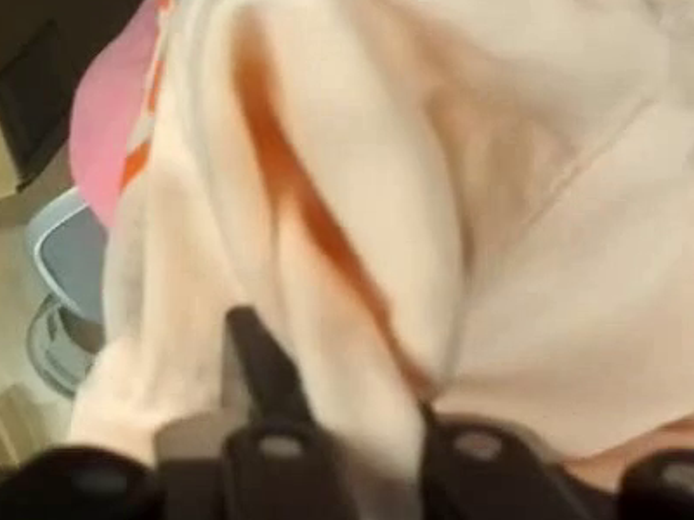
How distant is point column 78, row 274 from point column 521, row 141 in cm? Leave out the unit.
28.7
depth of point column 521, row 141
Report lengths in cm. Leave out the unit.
15.9
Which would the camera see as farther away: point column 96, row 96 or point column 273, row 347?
point column 96, row 96
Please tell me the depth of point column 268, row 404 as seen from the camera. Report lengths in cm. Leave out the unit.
14.3
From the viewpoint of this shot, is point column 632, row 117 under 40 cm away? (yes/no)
Yes.
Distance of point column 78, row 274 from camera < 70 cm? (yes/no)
Yes.
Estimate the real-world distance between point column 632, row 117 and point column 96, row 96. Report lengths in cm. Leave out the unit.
26.6
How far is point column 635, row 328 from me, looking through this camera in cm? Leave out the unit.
16.6
